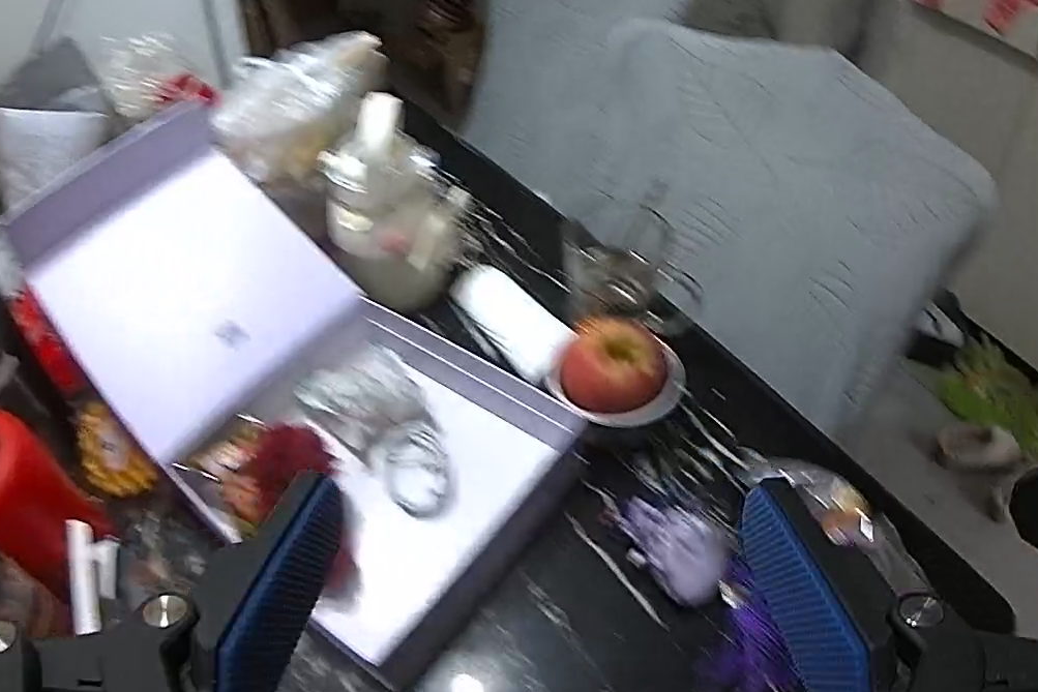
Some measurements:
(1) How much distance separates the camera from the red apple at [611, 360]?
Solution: 44.6 cm.
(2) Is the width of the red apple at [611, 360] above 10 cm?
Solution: no
